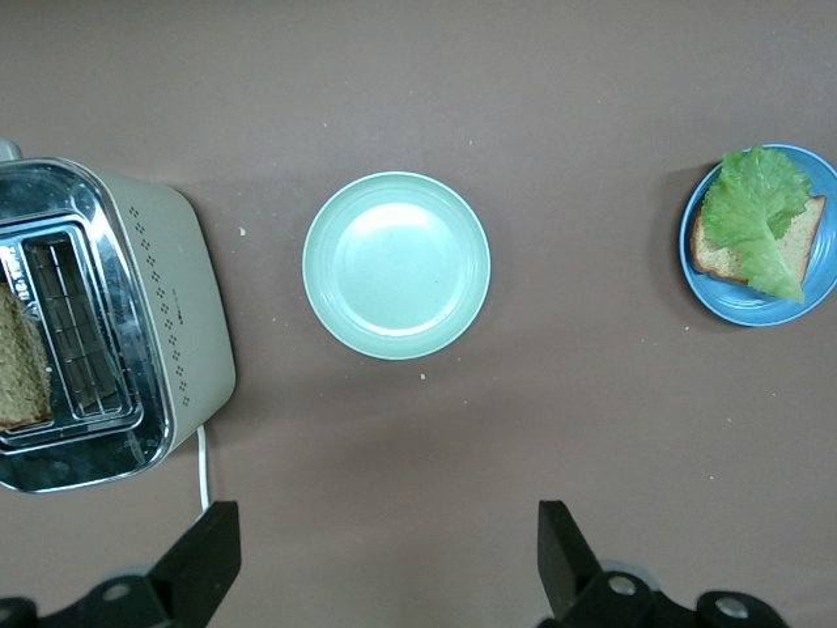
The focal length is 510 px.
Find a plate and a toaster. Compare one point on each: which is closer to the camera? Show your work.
Plate: pixel (396, 261), depth ≈ 55.4 cm
Toaster: pixel (109, 274), depth ≈ 37.0 cm
Comparison: 37.0 < 55.4
Closer: toaster
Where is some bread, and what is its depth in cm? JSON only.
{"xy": [24, 366], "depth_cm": 37.7}
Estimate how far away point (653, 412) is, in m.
0.60
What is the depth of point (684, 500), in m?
0.62
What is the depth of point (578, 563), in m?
0.12
